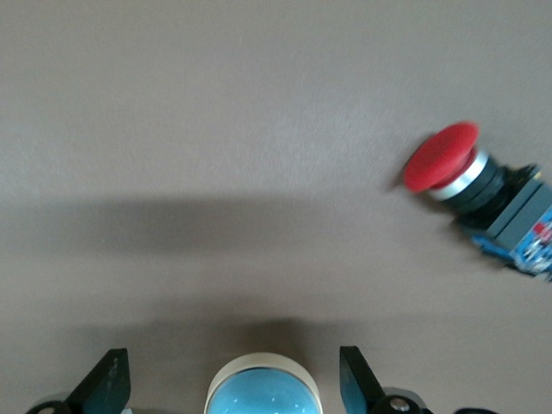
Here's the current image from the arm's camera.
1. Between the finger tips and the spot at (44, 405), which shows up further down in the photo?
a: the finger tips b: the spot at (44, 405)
b
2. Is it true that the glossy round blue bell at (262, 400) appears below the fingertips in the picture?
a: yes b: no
a
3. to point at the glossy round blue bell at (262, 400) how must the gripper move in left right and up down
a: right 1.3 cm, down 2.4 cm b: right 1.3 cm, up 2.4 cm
a
